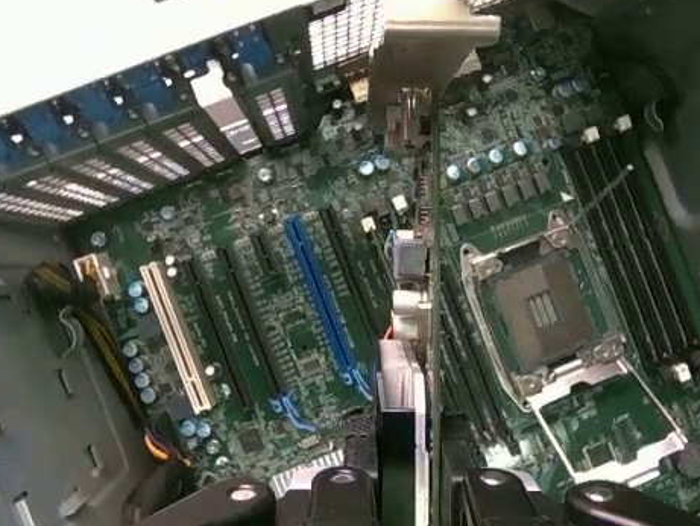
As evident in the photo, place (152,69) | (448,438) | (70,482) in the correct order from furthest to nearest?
1. (70,482)
2. (152,69)
3. (448,438)

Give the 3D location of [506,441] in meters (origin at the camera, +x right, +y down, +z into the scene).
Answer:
(0.089, 0.101, 0.336)

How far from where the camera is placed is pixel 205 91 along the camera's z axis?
9.28 inches

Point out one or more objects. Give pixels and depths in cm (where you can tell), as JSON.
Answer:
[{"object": "CPU socket", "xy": [547, 309], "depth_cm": 34.2}, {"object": "gpu", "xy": [403, 338]}]

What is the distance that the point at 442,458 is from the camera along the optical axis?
5.10 inches

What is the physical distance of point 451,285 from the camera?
1.118 ft

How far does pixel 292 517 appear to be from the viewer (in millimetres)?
104

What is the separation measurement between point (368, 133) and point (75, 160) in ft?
0.529

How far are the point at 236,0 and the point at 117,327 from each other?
21.1 cm

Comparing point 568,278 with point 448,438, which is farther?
point 568,278

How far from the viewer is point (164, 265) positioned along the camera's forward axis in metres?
0.336

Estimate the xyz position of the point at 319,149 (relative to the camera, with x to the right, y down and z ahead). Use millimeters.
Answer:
(-17, -65, 343)

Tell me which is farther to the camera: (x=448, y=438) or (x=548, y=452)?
(x=548, y=452)

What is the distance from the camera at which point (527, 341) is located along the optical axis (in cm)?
33.9

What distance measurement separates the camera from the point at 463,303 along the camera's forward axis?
1.118ft

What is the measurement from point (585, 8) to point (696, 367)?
0.668 ft

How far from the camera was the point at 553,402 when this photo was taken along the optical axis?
0.330 m

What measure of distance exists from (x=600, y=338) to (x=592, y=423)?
0.049 m
